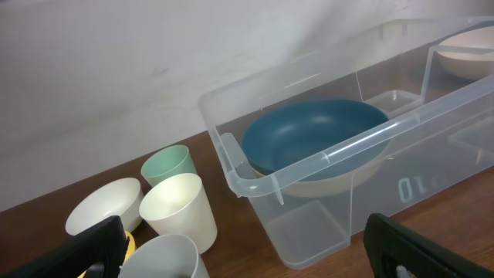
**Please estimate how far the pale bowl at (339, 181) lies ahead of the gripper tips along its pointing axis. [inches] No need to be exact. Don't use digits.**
Four inches

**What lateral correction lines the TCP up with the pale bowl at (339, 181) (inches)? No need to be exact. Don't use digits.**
Right three inches

